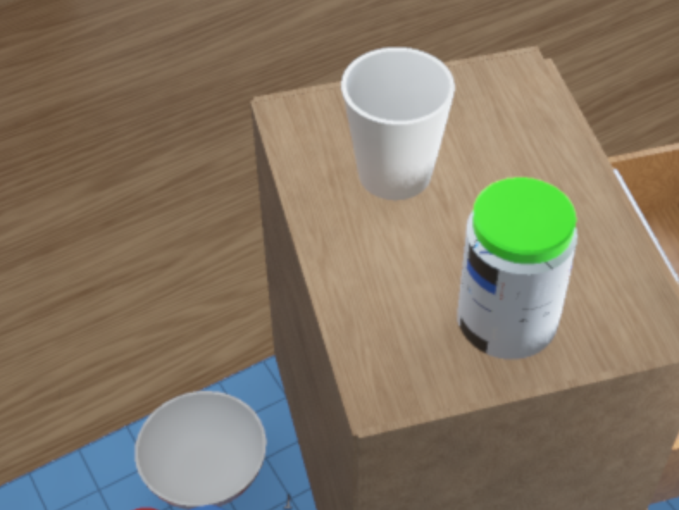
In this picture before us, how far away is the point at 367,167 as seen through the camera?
0.970m

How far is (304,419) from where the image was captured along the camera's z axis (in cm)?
119.3

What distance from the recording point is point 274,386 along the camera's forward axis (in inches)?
53.88

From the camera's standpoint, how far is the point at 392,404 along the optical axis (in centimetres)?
86.5

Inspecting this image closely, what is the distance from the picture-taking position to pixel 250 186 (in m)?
2.639

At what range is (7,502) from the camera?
127.8 cm

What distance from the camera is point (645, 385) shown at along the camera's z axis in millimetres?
898

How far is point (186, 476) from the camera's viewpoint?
129.1cm
